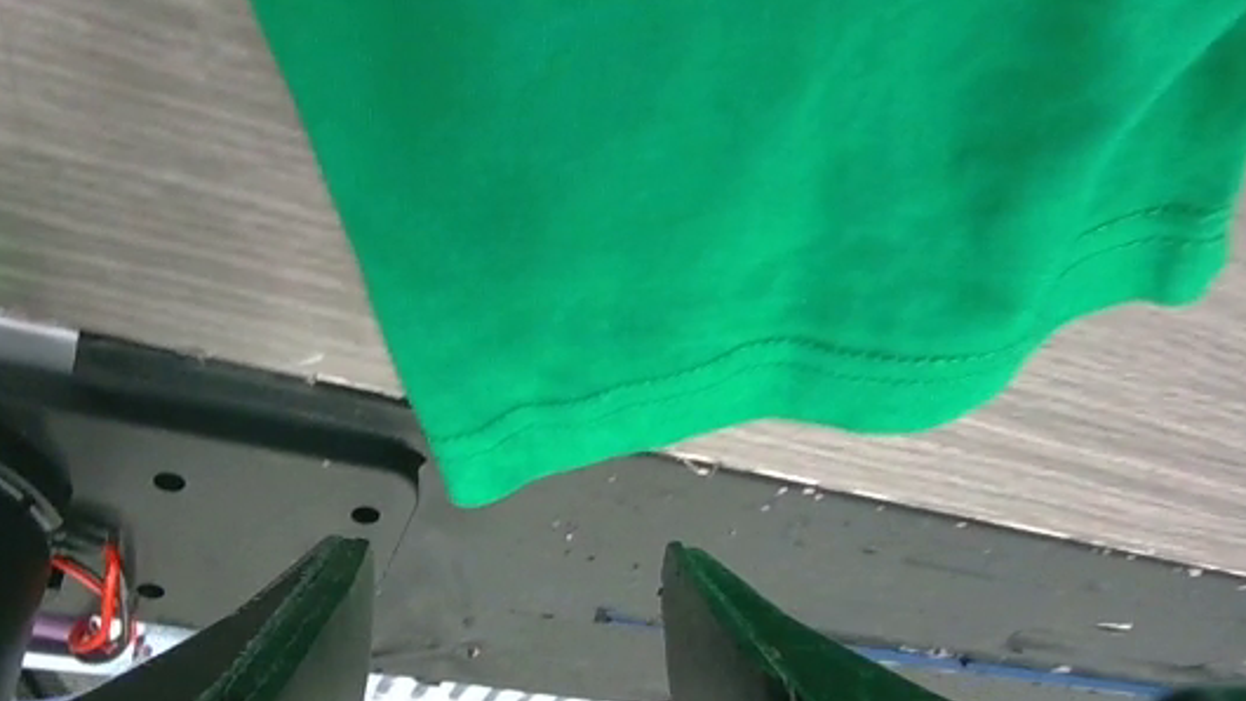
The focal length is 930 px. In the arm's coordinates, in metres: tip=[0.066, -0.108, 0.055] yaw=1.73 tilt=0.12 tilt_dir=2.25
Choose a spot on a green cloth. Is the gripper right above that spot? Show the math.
Green cloth: at (687, 154)
Where the gripper would land: (493, 375)
Error right in the picture ≈ 0.033 m
Error up in the picture ≈ 0.045 m
Picture right, in the arm's axes = (cos(yaw), sin(yaw)) = (cos(1.73), sin(1.73)) = (-0.159, 0.987)
Picture up, in the arm's axes = (-sin(yaw), cos(yaw)) = (-0.987, -0.159)
Move = error right × picture right + error up × picture up = 0.033 × (-0.159, 0.987) + 0.045 × (-0.987, -0.159) = (-0.050, 0.025) m
Target = tip + move = (0.066, -0.108) + (-0.050, 0.025) = (0.016, -0.083) m
Distance to move = √((-0.050)² + 0.025²) = 0.056 m
Lined up (within 0.02 m)? 0.056 ≥ 0.02, so no
